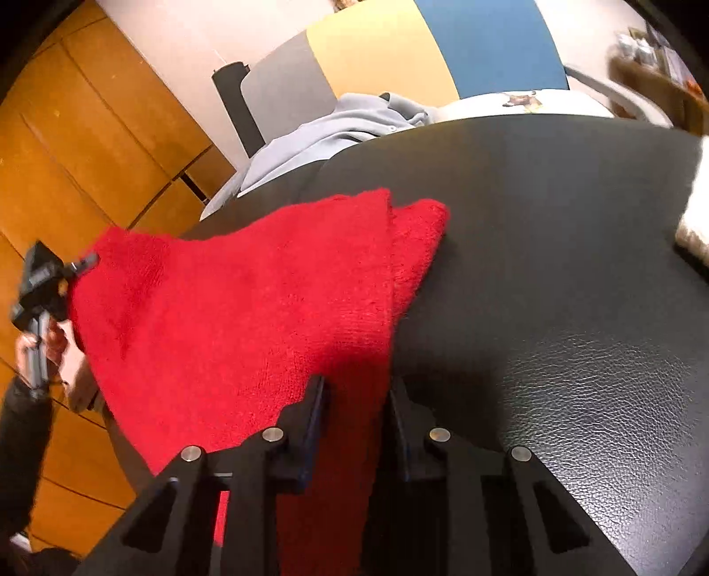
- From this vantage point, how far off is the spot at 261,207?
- 0.402 m
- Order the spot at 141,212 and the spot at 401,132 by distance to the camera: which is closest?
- the spot at 401,132
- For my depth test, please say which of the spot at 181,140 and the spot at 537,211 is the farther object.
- the spot at 181,140
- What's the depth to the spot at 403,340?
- 0.149 m
